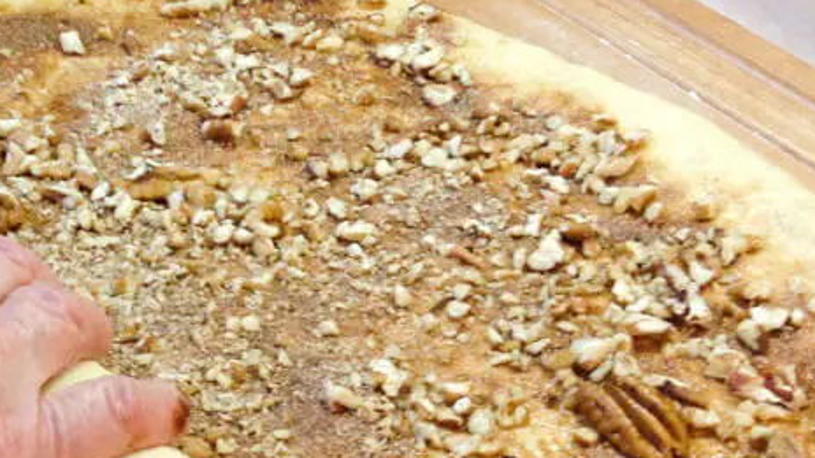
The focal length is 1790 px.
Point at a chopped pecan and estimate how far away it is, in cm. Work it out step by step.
Pixel: (636, 420)
Endpoints: (578, 392), (687, 448)
Span in pixels = sqrt((687 - 578)^2 + (448 - 392)^2) = 123 px
True span: about 3.4 cm
Depth = focal length * true span / span in pixels = 1790 * 3.4 / 123 = 49.5 cm
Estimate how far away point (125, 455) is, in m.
0.43
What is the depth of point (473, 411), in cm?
50.4
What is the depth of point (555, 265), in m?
0.54
